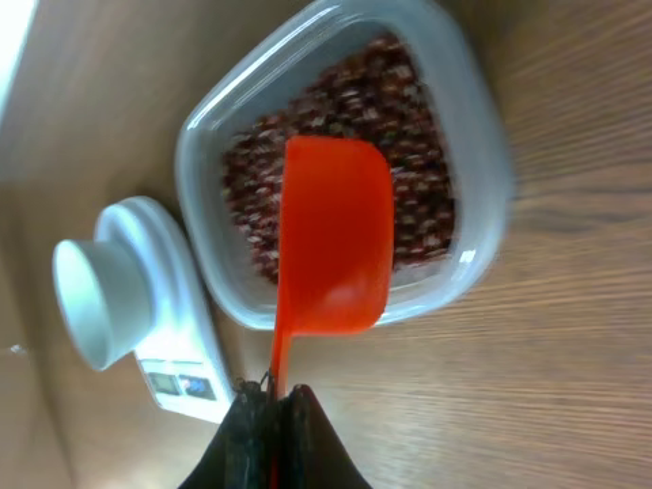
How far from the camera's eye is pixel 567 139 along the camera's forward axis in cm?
18.1

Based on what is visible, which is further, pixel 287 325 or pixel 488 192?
pixel 488 192

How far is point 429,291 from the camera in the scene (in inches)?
5.90

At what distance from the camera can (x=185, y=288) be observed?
0.367 m

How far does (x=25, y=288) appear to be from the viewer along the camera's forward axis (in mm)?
889

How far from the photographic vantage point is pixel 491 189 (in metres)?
0.132

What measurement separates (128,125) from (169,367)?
24.5 centimetres

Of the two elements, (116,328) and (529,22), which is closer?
(529,22)

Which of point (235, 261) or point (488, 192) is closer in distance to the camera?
point (488, 192)

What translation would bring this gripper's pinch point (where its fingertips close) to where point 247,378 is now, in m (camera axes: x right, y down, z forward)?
(-0.058, 0.080, 0.280)

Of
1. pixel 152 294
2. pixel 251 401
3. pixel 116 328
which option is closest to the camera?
pixel 251 401

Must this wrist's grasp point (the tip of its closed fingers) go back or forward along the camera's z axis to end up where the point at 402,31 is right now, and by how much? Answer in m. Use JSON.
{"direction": "forward", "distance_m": 0.041}

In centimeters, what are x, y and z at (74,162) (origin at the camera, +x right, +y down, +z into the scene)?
(-32.4, -10.6, 53.8)

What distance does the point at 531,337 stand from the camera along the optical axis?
0.208 meters

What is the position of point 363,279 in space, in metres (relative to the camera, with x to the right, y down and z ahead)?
(0.008, 0.008, 0.097)

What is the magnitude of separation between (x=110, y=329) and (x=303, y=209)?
303 mm

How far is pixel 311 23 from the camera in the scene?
15.7 centimetres

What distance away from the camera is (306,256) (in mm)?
94

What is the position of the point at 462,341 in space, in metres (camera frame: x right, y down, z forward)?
(0.068, 0.049, 0.231)

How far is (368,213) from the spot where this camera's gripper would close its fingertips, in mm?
46

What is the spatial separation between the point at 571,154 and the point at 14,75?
0.764 m

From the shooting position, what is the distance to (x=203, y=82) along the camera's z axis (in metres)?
0.327

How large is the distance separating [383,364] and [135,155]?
31.7 centimetres

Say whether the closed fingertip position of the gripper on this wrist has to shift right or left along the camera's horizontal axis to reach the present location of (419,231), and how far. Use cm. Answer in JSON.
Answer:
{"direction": "right", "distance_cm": 4.7}

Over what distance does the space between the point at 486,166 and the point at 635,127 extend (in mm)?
76

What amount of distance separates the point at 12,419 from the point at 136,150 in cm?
91.4

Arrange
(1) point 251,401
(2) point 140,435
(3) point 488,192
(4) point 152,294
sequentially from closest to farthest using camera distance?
(1) point 251,401, (3) point 488,192, (4) point 152,294, (2) point 140,435
